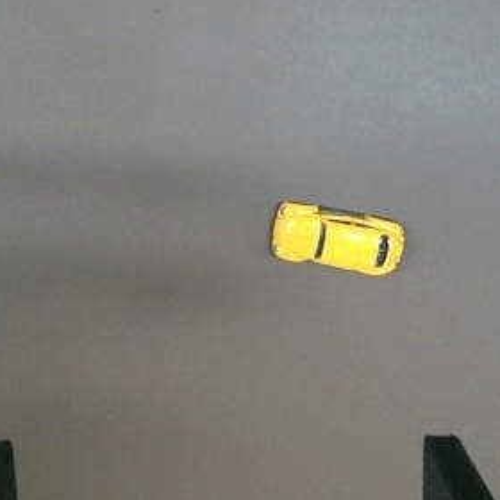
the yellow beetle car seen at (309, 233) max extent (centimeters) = 10.6
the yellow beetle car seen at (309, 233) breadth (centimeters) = 4.3
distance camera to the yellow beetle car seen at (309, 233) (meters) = 0.556
